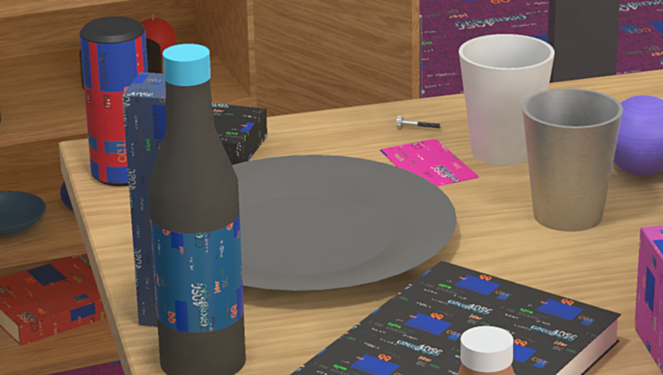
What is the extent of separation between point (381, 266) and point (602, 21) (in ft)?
5.885

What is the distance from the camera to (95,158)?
157.5 cm

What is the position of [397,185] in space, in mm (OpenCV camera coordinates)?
(54, -2, 1544)

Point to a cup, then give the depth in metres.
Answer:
(502,92), 1.567 metres

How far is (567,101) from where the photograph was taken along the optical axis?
1.512 meters

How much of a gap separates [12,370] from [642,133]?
4.229 ft

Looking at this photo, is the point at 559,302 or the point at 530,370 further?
the point at 559,302

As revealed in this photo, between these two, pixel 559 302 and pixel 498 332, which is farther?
pixel 559 302

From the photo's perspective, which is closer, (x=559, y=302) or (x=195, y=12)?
(x=559, y=302)

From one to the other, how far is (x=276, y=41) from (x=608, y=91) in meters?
0.810

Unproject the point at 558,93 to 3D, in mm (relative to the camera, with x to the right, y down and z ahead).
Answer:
(180, -75, 1509)

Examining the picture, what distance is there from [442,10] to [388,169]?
91.60 inches

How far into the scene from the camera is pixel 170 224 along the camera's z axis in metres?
1.251

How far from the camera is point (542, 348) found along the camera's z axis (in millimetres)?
1291

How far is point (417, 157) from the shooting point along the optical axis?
5.319 feet

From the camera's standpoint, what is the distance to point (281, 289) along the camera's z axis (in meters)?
1.381

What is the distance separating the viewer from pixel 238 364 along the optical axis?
1.311m

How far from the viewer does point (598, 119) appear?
4.943ft

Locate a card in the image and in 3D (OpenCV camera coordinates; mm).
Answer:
[430,162], at (84, -22, 1612)
